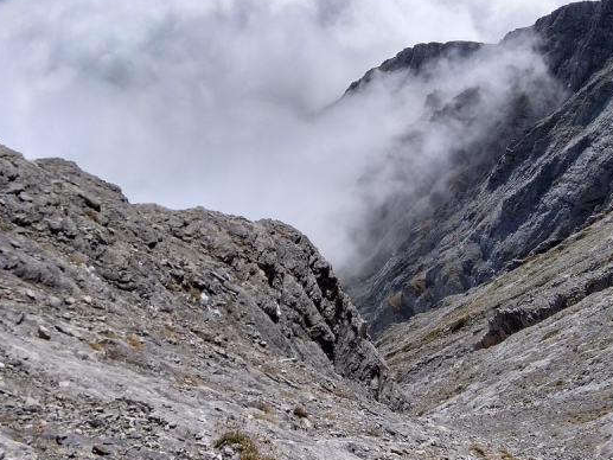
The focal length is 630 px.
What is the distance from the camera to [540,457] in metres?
29.1

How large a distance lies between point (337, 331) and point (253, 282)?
7787mm

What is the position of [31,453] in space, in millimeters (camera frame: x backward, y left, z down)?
(-11452, 5026, 4082)

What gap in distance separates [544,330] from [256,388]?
2531 inches

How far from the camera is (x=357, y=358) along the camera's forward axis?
37.6 metres

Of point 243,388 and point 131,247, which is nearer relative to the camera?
point 243,388

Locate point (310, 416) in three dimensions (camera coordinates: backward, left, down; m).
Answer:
(-20.66, -0.11, 6.11)

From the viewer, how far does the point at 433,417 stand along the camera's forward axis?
62400 mm

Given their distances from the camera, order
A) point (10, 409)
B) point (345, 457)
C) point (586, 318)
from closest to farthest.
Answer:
point (10, 409), point (345, 457), point (586, 318)

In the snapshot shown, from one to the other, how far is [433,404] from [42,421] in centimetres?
6403

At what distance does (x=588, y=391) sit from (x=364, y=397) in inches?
934

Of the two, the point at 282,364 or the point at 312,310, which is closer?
the point at 282,364

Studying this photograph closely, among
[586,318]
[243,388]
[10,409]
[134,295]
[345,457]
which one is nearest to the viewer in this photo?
[10,409]

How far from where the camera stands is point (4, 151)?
2664 cm

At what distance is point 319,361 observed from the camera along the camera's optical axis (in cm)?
3297

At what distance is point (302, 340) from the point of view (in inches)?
1305

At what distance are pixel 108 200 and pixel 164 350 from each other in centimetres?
1160

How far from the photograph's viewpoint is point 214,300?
28592mm

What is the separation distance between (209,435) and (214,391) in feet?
13.0

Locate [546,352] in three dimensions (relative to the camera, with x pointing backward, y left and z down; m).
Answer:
(-65.65, -24.75, 12.70)

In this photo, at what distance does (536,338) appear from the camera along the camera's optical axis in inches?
2987

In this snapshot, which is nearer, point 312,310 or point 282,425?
point 282,425

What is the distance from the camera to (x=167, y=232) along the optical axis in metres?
32.1
